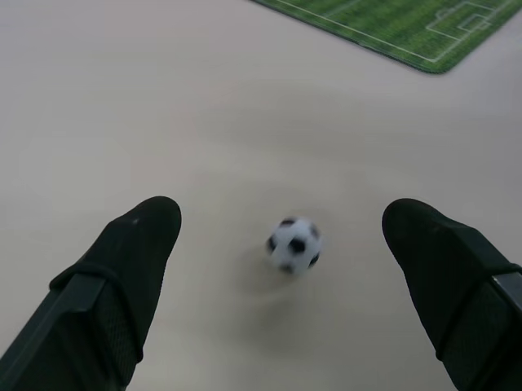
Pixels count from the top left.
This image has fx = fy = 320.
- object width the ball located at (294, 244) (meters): 0.020
